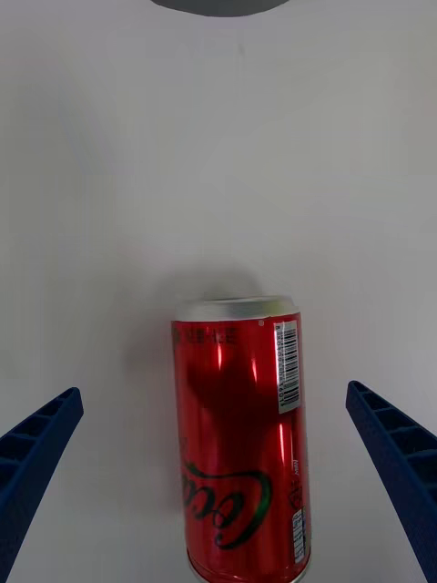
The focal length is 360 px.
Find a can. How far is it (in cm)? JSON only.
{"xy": [241, 437], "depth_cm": 12.6}
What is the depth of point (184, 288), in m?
0.171
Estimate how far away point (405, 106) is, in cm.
19.8
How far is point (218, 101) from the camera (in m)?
0.176
